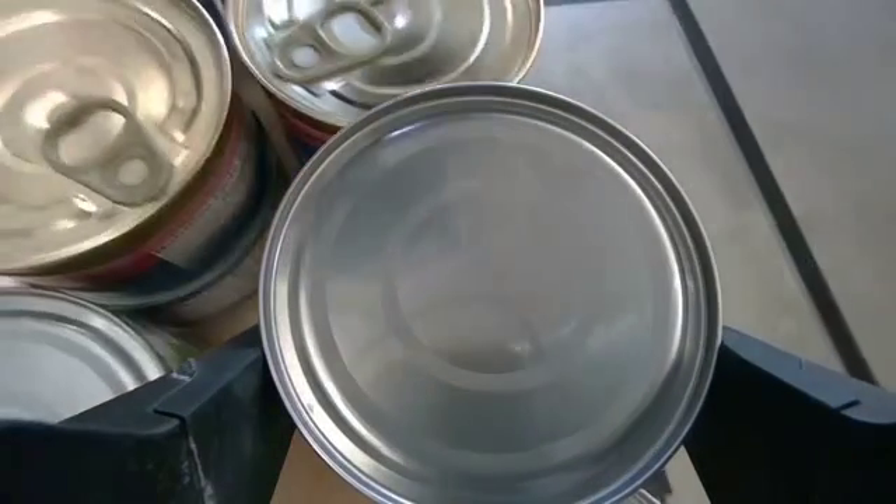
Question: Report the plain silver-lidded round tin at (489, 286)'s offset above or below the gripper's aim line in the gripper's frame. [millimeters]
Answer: Up 21 millimeters

